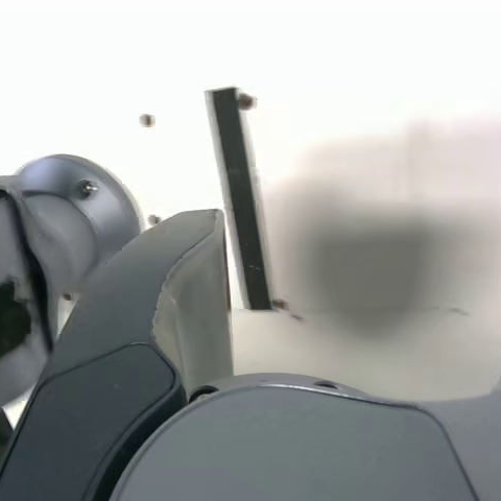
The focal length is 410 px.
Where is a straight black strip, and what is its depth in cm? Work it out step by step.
Position in the image: (237, 180)
Endpoints: (221, 88), (260, 309)
Span in the image = sqrt((260 - 221)^2 + (309 - 88)^2) = 224 px
Actual span ≈ 14.8 cm
Distance from the camera = focal length * actual span / span in the image = 410 * 14.8 / 224 = 27.1 cm
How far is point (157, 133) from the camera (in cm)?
25.5
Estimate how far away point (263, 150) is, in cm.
24.3
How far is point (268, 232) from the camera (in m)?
0.264
